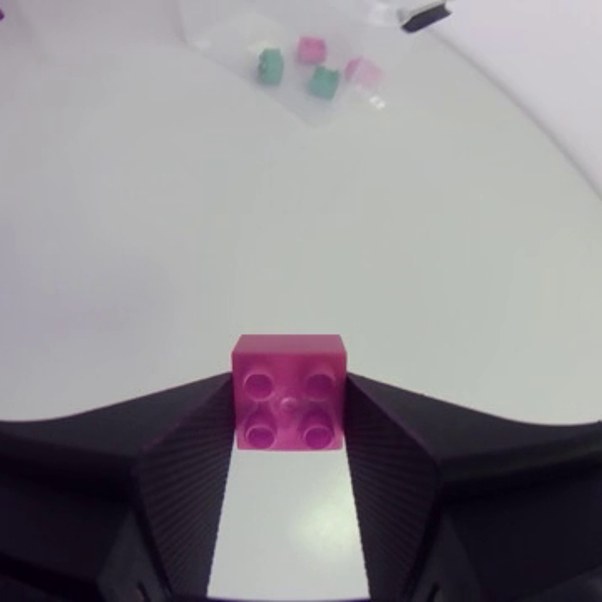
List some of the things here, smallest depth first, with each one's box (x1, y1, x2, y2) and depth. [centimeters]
1. clear plastic container: [179, 0, 428, 124]; 31.1 cm
2. green toy block: [308, 65, 339, 100]; 33.1 cm
3. green toy block: [258, 48, 284, 85]; 36.6 cm

